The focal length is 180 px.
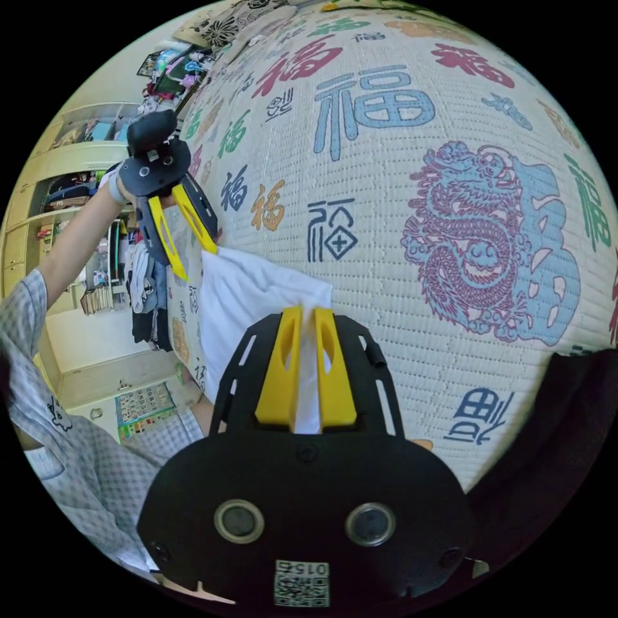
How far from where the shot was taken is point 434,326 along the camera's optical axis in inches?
4.77

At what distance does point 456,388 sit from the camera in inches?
4.51

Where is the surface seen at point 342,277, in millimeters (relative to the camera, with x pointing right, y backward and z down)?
(29, -160, -33)

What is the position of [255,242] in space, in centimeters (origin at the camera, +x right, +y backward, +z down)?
(-7.2, -21.9, -9.3)

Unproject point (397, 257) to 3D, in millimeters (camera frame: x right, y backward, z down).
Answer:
(69, -129, -44)

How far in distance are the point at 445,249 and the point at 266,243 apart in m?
0.19

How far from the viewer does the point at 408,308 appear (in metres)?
0.13

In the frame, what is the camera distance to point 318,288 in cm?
16.8

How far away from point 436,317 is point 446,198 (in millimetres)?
92

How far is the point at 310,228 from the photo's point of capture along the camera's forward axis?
16.9 cm

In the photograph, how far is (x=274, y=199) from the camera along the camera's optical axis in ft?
0.62

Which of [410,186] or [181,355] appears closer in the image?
[410,186]

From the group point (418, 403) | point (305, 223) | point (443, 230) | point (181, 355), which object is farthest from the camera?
point (181, 355)

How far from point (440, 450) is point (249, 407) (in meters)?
0.20

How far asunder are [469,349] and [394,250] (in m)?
0.10

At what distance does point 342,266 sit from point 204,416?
21.35 inches

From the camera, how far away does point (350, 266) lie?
0.15m

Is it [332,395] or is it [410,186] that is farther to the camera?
[410,186]

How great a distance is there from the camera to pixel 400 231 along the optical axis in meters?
0.12

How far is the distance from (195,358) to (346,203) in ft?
1.74

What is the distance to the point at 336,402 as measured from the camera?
64mm

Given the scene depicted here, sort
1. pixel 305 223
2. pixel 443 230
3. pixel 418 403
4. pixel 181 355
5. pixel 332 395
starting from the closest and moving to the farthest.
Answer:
pixel 332 395 < pixel 443 230 < pixel 418 403 < pixel 305 223 < pixel 181 355

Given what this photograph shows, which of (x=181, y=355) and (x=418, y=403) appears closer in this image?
(x=418, y=403)
